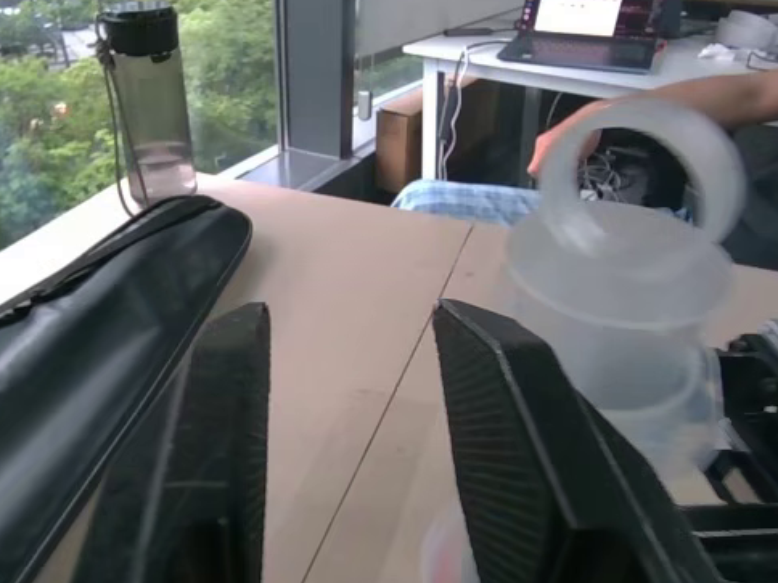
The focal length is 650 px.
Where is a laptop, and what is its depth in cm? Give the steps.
Location: (592, 10)
Edge pixels: (526, 1), (662, 14)
Size in pixels = sqrt((662 - 526)**2 + (14 - 1)**2) = 137 px
Actual size ~ 24.9 cm
Depth = focal length * actual size / size in pixels = 650 * 24.9 / 137 = 118.1 cm
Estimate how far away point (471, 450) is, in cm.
8.3
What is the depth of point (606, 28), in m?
1.24
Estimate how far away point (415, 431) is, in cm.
37.4
